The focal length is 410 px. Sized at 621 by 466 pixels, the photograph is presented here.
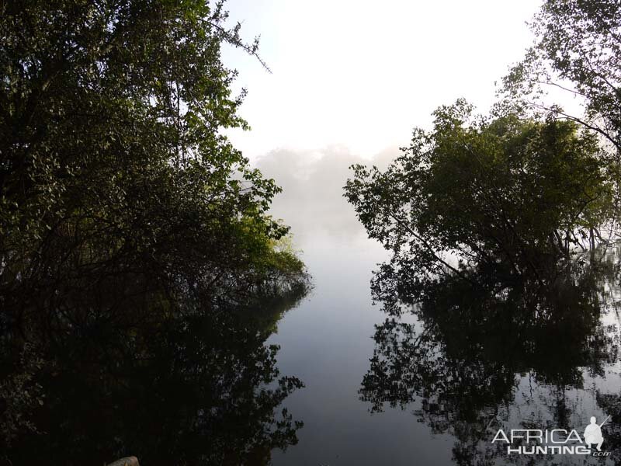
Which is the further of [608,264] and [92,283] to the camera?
[608,264]

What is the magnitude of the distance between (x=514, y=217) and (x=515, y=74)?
8574 millimetres

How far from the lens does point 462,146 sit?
24.8 metres

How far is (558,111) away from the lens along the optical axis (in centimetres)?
2050

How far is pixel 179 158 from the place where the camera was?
44.8 feet

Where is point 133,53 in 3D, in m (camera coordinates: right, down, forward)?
(-4.30, -4.35, 9.92)

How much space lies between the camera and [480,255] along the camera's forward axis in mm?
37406

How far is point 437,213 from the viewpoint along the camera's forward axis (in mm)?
27078

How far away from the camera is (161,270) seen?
15773 mm

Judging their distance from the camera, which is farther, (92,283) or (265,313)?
(265,313)

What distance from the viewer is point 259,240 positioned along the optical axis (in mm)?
25531

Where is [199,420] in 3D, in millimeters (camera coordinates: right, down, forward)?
(-2755, 4669, 10203)

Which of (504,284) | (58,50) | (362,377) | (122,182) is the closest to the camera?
(58,50)

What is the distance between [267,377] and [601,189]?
73.0ft

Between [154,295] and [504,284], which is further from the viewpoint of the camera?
[504,284]

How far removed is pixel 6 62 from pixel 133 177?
3.90 m

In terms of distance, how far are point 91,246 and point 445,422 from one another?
15004 mm

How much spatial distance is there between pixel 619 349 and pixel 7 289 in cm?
2282

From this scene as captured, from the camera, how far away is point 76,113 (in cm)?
886

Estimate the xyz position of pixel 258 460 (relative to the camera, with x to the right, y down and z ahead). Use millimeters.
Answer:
(-1055, 4588, 8250)

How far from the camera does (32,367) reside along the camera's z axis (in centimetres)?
1302

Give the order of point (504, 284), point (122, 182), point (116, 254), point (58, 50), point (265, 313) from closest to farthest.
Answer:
1. point (58, 50)
2. point (122, 182)
3. point (116, 254)
4. point (265, 313)
5. point (504, 284)

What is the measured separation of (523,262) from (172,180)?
28.3m
